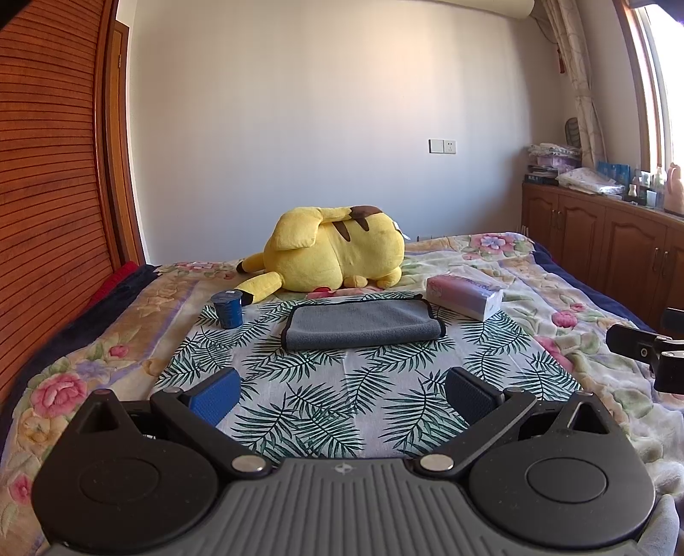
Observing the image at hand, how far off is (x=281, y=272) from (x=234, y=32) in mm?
1681

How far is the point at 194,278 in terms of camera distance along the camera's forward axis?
3.069ft

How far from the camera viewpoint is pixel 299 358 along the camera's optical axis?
526mm

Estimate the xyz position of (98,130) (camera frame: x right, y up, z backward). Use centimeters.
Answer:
(-76.6, 51.5, -66.0)

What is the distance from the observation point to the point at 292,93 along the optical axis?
60.60 inches

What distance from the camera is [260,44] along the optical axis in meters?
1.388

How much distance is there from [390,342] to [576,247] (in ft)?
4.763

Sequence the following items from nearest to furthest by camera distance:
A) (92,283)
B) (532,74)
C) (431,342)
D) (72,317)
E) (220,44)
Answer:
(431,342)
(72,317)
(92,283)
(220,44)
(532,74)

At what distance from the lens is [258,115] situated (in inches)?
61.82

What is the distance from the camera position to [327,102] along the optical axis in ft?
5.174

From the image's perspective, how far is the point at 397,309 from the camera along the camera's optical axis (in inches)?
25.70

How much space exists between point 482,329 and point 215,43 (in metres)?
2.054

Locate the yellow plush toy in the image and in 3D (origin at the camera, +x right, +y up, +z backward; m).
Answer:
[337, 256], at (-0.022, 0.106, -0.843)

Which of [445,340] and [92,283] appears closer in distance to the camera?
[445,340]

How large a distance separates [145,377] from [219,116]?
163.5 cm

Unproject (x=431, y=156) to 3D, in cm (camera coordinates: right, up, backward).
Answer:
(50.8, 83.2, -172.7)

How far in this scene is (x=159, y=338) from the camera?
61.3 centimetres

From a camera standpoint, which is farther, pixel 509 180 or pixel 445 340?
pixel 509 180
